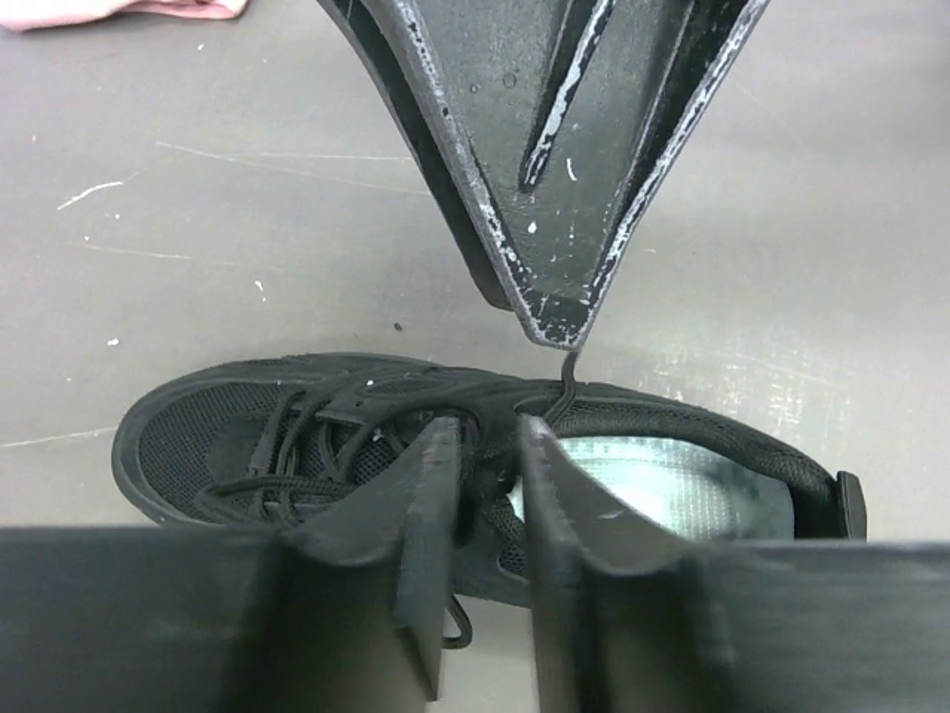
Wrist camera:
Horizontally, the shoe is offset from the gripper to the left.
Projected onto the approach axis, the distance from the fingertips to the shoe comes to 3.0 centimetres.
